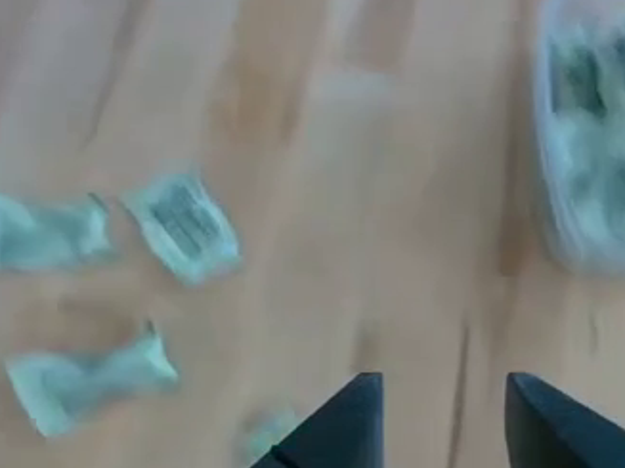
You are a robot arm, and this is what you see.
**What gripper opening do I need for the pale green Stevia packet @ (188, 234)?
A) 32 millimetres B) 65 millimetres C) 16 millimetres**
A) 32 millimetres

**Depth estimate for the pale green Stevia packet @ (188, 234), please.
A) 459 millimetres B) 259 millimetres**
B) 259 millimetres

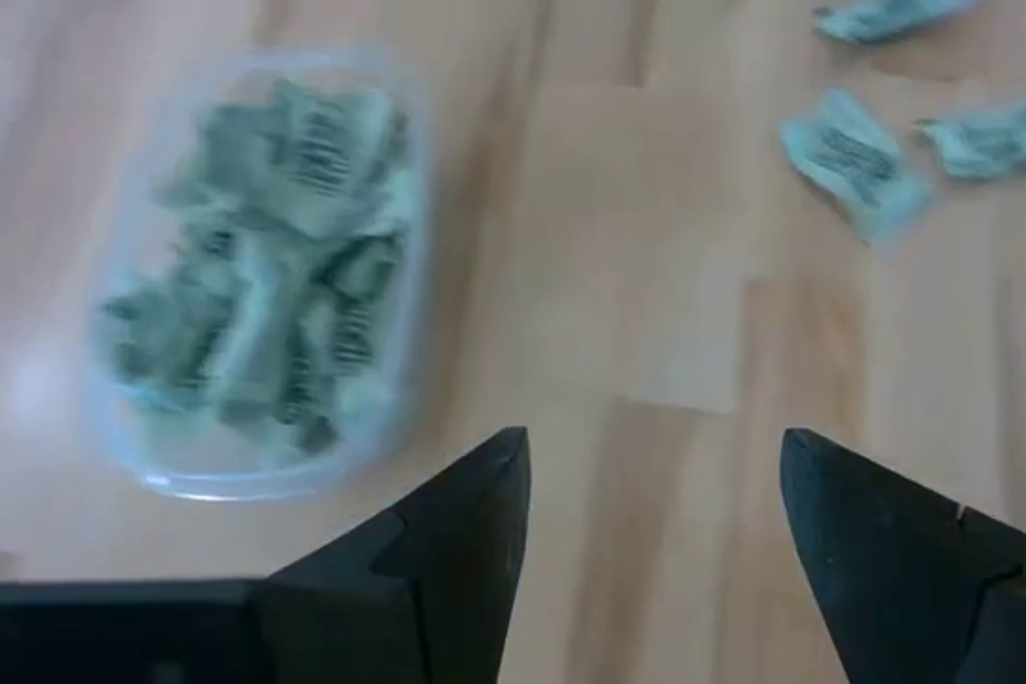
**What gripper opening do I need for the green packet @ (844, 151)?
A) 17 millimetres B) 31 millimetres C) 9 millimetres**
B) 31 millimetres

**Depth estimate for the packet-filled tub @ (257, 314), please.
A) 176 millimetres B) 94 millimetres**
A) 176 millimetres

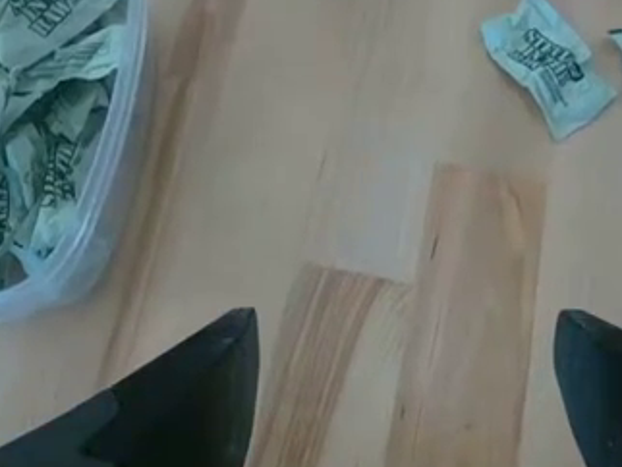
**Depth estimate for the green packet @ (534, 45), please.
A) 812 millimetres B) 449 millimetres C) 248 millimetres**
C) 248 millimetres

